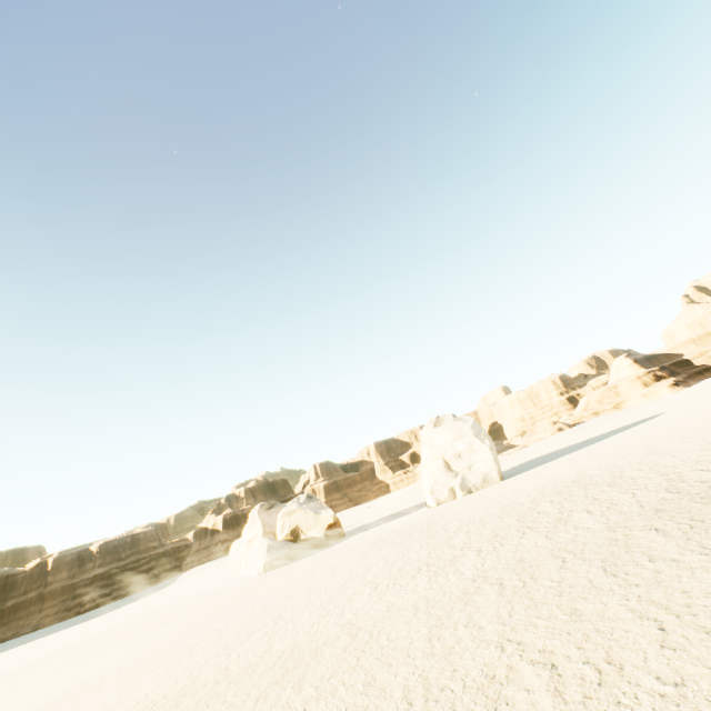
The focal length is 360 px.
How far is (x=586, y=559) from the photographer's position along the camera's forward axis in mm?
7891

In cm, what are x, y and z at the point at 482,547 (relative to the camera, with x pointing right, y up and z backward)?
(429, -647, -1200)

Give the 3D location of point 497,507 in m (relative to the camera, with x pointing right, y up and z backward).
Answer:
(7.30, -7.82, -18.33)

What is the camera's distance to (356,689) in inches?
244

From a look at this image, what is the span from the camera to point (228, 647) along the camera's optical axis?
38.5 ft

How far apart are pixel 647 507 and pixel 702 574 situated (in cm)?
483

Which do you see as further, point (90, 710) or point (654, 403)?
point (654, 403)

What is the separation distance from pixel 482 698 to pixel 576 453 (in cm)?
2857

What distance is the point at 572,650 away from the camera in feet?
16.5

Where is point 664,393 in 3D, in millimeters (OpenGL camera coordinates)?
(50886, -6304, -58469)

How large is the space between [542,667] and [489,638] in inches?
55.9

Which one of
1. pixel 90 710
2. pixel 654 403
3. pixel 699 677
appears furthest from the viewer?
pixel 654 403

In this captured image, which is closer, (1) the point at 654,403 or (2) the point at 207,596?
(2) the point at 207,596

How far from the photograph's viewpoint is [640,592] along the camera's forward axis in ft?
19.1

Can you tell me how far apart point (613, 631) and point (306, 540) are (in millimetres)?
30085

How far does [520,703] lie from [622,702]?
3.79ft

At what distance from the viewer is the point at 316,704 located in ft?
20.3

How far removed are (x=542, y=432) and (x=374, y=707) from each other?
65.0 meters

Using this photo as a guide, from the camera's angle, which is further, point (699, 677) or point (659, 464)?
point (659, 464)

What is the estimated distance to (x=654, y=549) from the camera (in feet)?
23.4

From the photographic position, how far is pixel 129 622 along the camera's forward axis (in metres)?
30.2

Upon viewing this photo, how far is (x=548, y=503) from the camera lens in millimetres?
14672

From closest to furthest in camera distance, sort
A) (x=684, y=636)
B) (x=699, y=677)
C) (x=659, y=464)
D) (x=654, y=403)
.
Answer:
(x=699, y=677) → (x=684, y=636) → (x=659, y=464) → (x=654, y=403)
